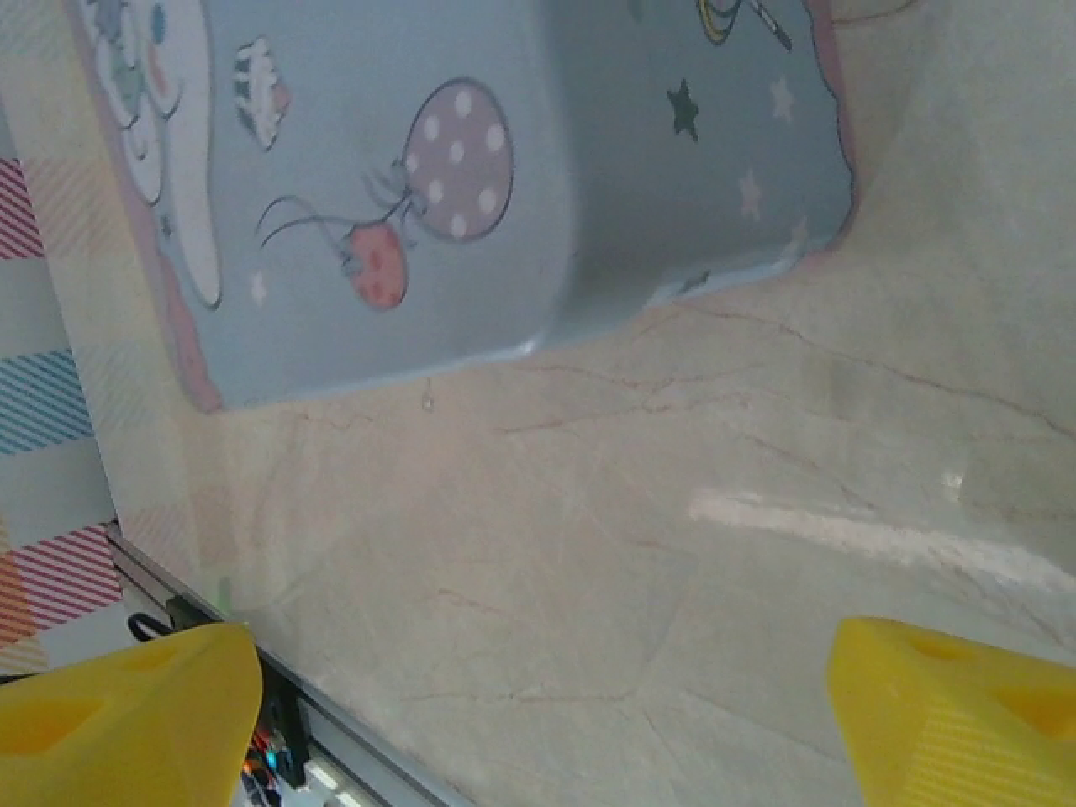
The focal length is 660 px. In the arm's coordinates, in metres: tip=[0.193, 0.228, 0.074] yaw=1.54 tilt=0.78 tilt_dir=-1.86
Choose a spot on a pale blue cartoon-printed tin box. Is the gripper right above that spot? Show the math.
Pale blue cartoon-printed tin box: at (379, 192)
Going straight down, the gripper lands at: (756, 508)
Offset right in the picture ≈ -0.013 m
Offset up in the picture ≈ 0.063 m
Picture right, in the arm's axes = (cos(yaw), sin(yaw)) = (cos(1.54), sin(1.54)) = (0.031, 1.000)
Picture up, in the arm's axes = (-sin(yaw), cos(yaw)) = (-1.000, 0.031)
Move = offset right * picture right + offset up * picture up = -0.013 * (0.031, 1.000) + 0.063 * (-1.000, 0.031) = (-0.063, -0.011) m
Goal = tip + move = (0.193, 0.228) + (-0.063, -0.011) = (0.130, 0.217) m
Length of the move = sqrt((-0.063)^2 + (-0.011)^2) = 0.064 m
Lined up (within 0.02 m)? 0.064 >= 0.02, so no
